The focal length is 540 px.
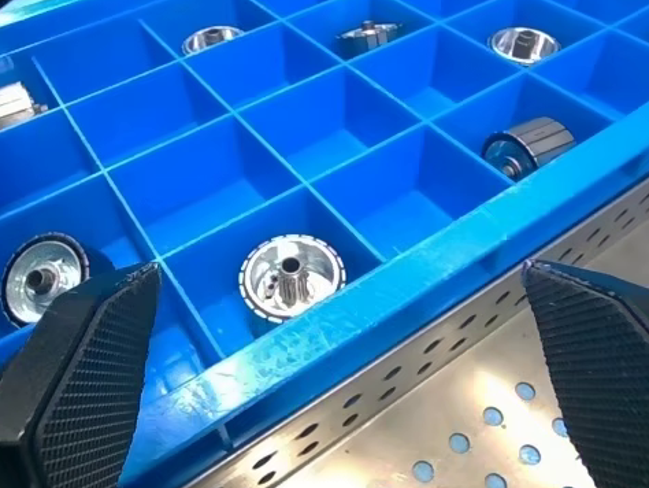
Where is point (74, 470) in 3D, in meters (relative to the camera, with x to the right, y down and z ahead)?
(-0.030, 0.028, 0.065)

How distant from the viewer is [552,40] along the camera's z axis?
27.4 cm

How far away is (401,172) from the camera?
0.750ft

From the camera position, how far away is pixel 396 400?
0.627ft

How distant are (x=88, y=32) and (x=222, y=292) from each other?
0.516 feet

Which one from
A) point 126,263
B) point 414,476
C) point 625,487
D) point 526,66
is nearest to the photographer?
point 625,487

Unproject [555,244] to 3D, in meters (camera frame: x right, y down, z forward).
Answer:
(0.075, 0.000, 0.184)

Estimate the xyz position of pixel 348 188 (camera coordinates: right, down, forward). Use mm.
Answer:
(9, -22, 214)

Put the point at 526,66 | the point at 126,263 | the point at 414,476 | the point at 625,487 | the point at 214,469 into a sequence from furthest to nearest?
the point at 526,66 → the point at 126,263 → the point at 414,476 → the point at 214,469 → the point at 625,487

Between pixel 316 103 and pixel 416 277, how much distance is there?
0.412 feet

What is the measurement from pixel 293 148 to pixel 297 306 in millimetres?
98

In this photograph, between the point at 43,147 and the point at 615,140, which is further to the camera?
the point at 43,147

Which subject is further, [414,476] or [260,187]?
[260,187]

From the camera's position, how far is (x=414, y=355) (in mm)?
168

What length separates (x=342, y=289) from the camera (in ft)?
0.48

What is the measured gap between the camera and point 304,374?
5.26 inches

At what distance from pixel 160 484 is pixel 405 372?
0.08 meters

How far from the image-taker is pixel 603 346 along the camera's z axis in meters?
0.08

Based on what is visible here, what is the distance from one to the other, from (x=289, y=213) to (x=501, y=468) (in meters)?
0.11

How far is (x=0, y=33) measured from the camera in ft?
0.77

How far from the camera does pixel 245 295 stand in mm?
180

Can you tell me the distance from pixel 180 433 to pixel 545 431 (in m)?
0.12

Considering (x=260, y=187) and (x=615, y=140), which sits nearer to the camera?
(x=615, y=140)
